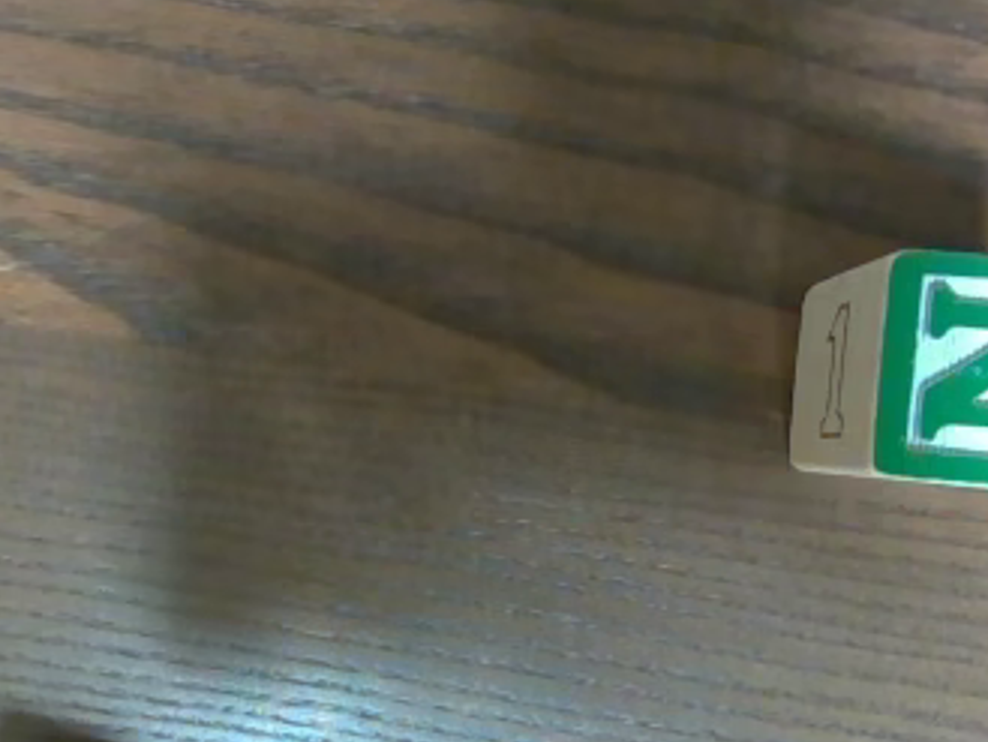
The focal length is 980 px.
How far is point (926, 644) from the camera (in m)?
0.16
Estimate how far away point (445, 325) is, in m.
0.16
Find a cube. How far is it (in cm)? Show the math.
Pixel: (956, 340)
Endpoints: (943, 481), (964, 254)
Size in the image = √((964 - 943)² + (481 - 254)²) = 228 px
Physical size ≈ 2.9 cm
Depth = focal length × physical size / size in the image = 980 × 2.9 / 228 = 12.5 cm
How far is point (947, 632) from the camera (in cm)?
15.5
